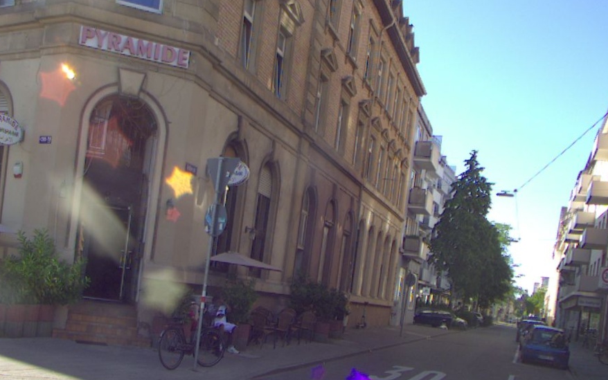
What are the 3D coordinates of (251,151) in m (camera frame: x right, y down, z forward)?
(-1.43, -0.97, 18.36)

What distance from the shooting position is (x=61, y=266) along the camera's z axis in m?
13.1

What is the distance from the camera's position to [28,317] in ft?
40.4

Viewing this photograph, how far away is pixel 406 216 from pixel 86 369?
32879mm

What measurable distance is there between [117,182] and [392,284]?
85.1 feet

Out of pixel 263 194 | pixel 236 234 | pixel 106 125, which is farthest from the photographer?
pixel 263 194

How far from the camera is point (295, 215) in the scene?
2180 cm

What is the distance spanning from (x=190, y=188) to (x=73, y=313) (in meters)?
3.63

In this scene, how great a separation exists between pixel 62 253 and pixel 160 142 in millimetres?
3032

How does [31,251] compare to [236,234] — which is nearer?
[31,251]

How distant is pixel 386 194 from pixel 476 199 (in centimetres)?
2742

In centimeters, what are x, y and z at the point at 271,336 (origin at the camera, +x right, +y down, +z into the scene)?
(-98, 425, 2028)

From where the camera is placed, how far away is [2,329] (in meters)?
11.7

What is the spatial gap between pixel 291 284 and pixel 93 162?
8.32 m

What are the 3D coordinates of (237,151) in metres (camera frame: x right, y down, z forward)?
(-1.72, -0.95, 17.88)

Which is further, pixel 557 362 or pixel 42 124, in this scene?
pixel 557 362

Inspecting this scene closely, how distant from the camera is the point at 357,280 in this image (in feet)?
103

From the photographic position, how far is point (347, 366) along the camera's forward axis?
55.8ft

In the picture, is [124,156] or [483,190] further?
[483,190]

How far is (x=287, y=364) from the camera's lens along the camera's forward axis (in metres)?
14.8

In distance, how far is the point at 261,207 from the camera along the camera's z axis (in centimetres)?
2024

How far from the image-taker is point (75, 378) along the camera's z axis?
9.20 metres

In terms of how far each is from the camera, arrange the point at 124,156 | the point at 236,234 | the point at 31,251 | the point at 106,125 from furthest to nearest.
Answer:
the point at 236,234
the point at 124,156
the point at 106,125
the point at 31,251
